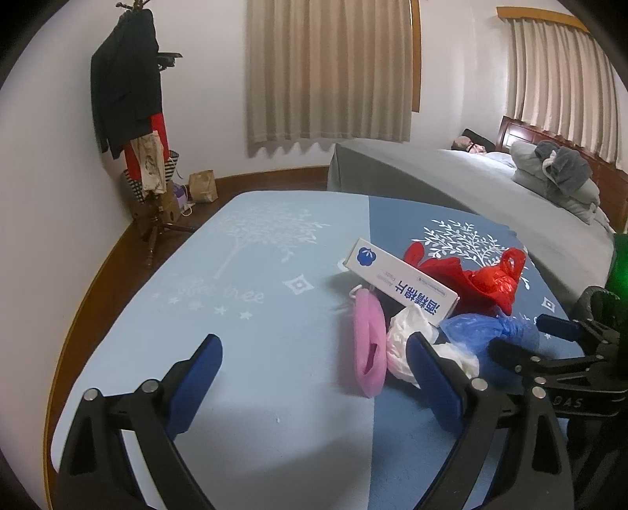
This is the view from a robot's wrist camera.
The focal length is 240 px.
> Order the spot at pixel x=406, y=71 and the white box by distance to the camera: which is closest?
The white box
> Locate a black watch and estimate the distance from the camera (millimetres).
I can't find the black watch in this picture.
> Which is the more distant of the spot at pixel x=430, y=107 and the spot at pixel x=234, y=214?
The spot at pixel x=430, y=107
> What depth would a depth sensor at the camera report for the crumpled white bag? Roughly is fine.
Approximately 154 mm
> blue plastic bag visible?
Yes
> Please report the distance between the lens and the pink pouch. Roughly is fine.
Approximately 152 mm
